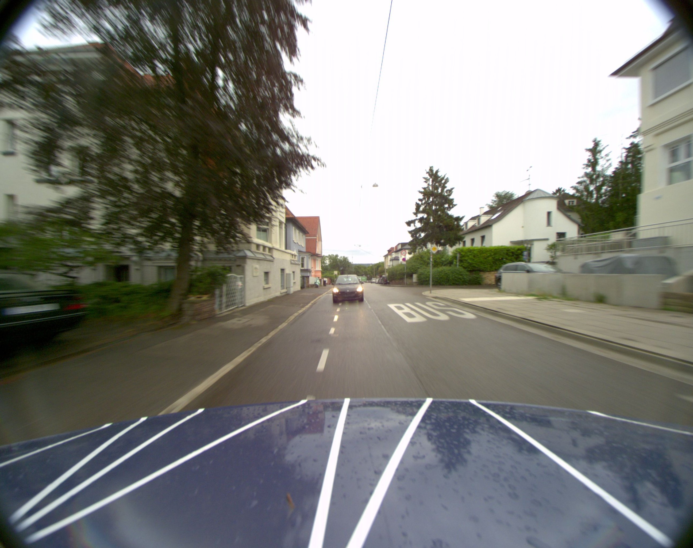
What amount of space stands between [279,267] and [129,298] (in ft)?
26.0

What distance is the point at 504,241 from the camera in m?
27.5

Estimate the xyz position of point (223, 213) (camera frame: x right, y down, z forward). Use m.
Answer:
(-2.95, -1.49, 5.76)

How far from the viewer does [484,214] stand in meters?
36.8

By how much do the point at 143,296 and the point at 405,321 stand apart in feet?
27.1

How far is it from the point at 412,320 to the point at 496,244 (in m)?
24.7

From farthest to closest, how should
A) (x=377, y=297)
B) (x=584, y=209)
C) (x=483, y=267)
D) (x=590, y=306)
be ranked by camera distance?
1. (x=584, y=209)
2. (x=483, y=267)
3. (x=377, y=297)
4. (x=590, y=306)

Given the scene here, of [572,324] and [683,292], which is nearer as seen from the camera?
[572,324]

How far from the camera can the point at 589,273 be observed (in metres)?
9.65

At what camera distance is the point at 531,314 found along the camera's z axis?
25.0 feet

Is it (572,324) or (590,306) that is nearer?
(572,324)

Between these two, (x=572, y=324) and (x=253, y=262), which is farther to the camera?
(x=253, y=262)

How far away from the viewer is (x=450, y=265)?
80.9ft

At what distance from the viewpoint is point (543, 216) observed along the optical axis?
25663 mm

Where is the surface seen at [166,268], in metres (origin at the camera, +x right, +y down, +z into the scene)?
(-7.61, -0.35, 10.19)

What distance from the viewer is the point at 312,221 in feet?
146

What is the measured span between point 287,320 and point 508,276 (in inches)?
470

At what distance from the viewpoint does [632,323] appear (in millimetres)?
6119

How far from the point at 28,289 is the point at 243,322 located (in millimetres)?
4433

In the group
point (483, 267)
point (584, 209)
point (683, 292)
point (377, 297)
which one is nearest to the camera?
point (683, 292)

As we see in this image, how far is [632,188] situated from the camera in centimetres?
2831

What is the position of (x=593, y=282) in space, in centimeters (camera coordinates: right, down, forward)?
(861, 22, 853)

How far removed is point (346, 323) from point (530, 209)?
28574 millimetres
